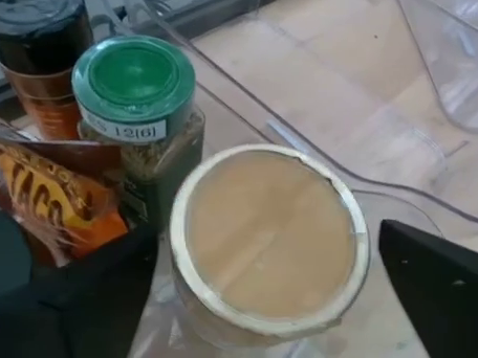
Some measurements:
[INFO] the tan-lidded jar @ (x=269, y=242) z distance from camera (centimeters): 10.2
